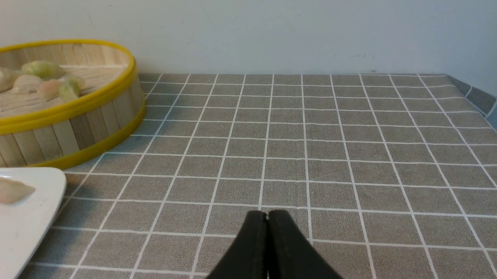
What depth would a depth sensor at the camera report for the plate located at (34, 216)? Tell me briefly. Maybe 32.7 cm.
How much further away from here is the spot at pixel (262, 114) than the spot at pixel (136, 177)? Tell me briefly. Depth difference is 11.0 cm.
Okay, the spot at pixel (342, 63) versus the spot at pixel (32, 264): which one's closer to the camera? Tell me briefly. That would be the spot at pixel (32, 264).
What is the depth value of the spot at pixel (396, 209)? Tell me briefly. The spot at pixel (396, 209) sits about 33.4 cm away.
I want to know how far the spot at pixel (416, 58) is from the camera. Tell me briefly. Estimated at 57.2 cm.
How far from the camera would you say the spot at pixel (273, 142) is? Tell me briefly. Maybe 43.2 cm.
